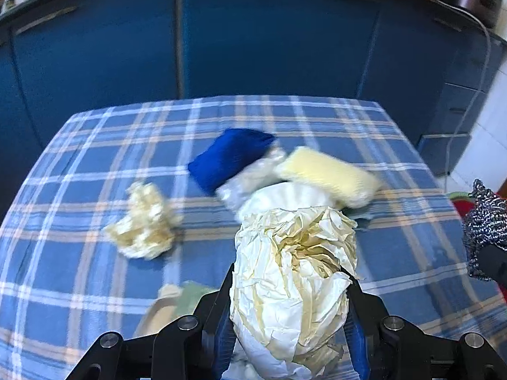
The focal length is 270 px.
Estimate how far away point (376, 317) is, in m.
0.082
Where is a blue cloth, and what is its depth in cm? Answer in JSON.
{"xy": [230, 160], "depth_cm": 23.8}
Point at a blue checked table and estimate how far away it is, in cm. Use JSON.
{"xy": [80, 252], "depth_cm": 18.7}
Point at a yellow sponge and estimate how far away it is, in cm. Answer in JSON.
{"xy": [327, 177], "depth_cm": 23.3}
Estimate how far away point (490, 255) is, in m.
0.137
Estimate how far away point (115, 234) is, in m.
0.176
